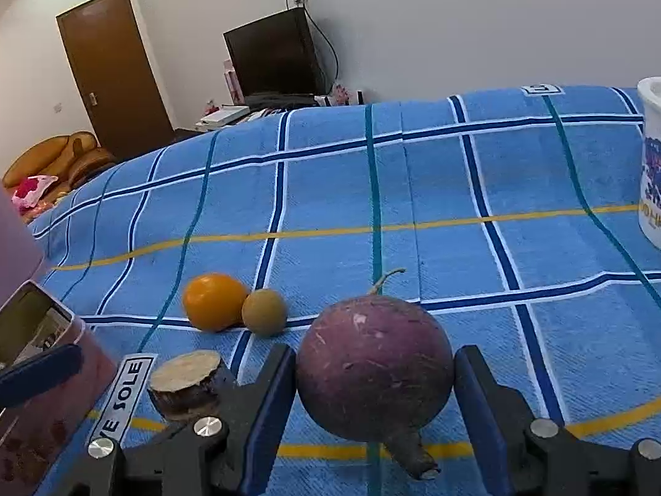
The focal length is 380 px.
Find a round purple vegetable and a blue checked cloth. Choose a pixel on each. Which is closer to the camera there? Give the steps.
Round purple vegetable: at (375, 374), depth: about 10.0 cm
Blue checked cloth: at (585, 300), depth: about 17.4 cm
Depths: 10.0 < 17.4
Closer: round purple vegetable
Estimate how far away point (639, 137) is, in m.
0.242
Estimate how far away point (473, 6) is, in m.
1.041
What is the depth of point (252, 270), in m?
0.251
